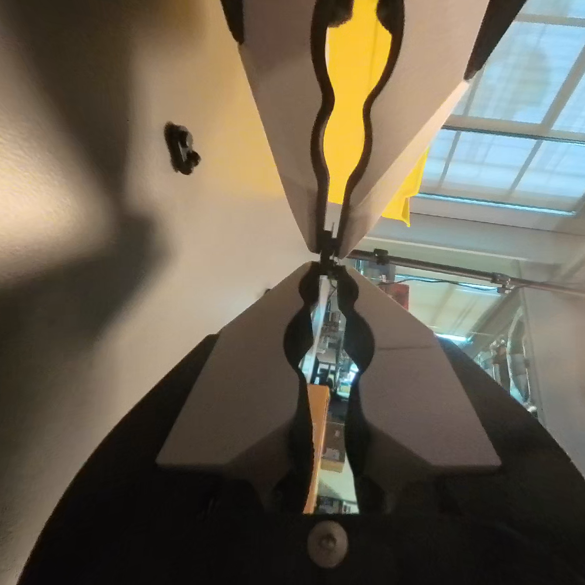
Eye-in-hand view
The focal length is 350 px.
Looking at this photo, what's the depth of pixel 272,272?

265 mm.

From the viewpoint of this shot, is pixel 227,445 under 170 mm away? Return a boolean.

True

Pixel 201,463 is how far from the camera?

66 mm.

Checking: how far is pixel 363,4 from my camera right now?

227 mm.

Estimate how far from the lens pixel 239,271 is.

196 mm.

